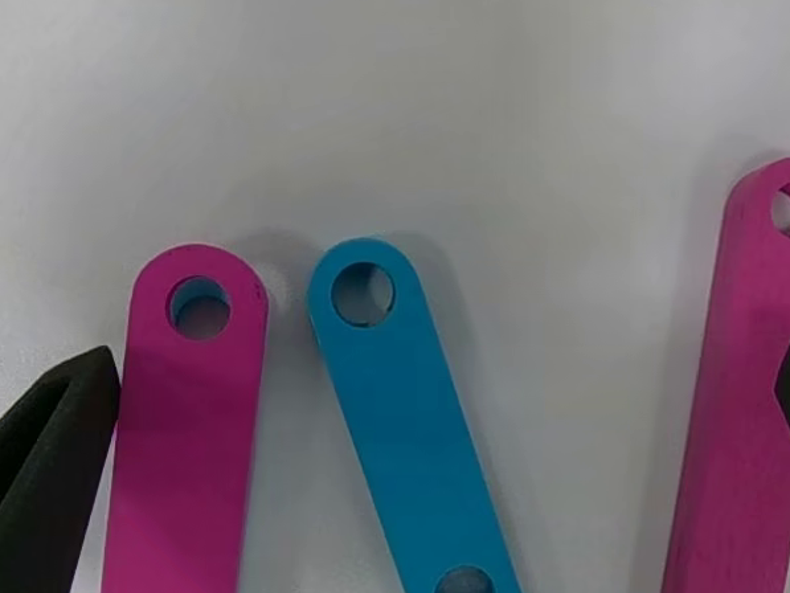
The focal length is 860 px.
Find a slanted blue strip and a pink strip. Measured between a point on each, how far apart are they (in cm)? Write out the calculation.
Slanted blue strip: pixel (441, 546), depth: about 13.6 cm
Pink strip: pixel (171, 557), depth: about 13.0 cm
Difference in the image plane: about 4.1 cm
Depth difference = 13.6 - 13.0 = 0.6 cm
Straight-line distance = sqrt(difference in the image plane^2 + depth difference^2) = sqrt(4.1^2 + 0.6^2) = 4.1 cm
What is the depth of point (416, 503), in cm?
13.5
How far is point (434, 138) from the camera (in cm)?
13.8
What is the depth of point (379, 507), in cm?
13.5
